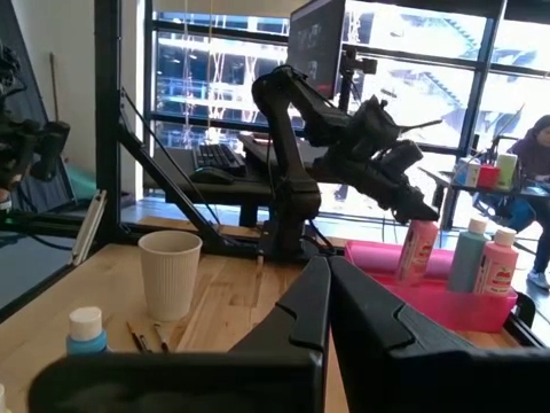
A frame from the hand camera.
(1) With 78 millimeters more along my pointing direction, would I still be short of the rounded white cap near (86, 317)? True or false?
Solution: true
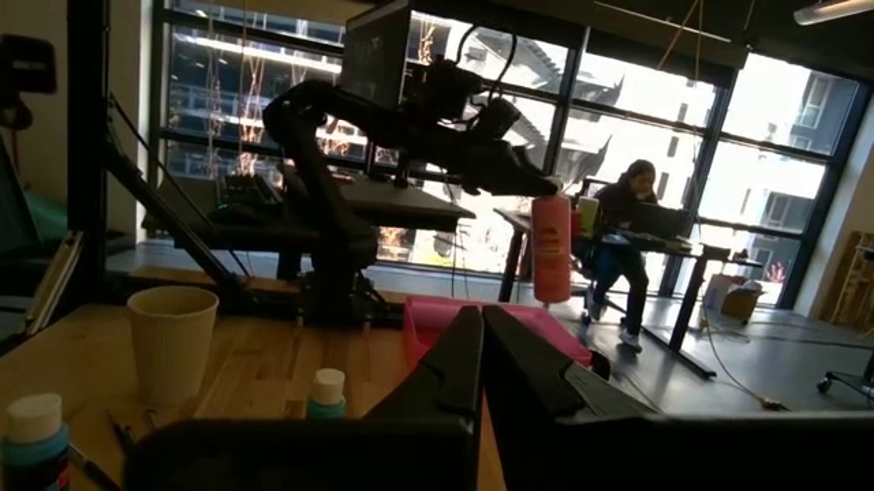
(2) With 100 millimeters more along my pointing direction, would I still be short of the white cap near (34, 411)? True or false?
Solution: true
